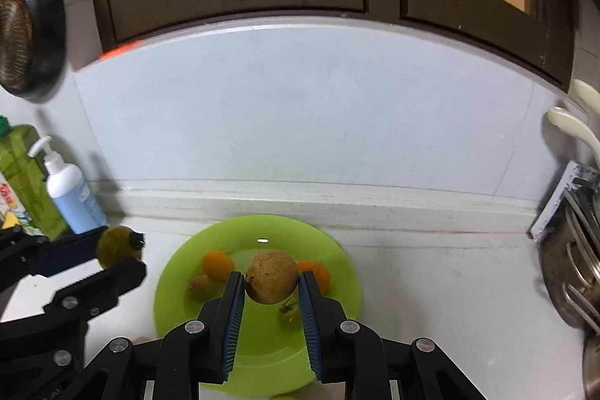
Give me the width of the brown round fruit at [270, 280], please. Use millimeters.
about 24 mm

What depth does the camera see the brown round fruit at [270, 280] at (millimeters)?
about 111 mm

